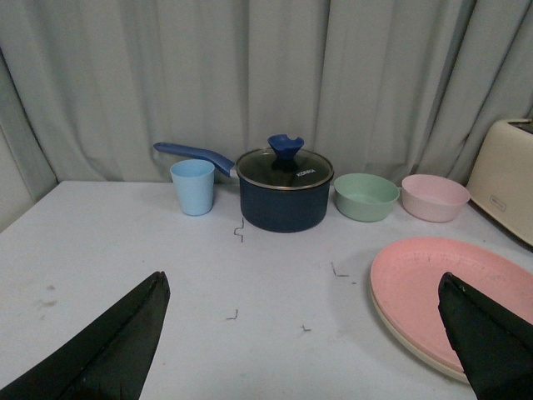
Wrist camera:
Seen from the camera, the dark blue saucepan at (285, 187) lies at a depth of 506 mm.
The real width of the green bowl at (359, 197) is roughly 114 mm.
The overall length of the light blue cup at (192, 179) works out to 101 mm.
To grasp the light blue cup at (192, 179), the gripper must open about 64 mm.
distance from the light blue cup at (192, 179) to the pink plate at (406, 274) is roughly 358 mm
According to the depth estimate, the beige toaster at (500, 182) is 580 mm from the camera.
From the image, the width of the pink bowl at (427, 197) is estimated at 113 mm.
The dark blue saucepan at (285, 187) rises 138 mm from the table.
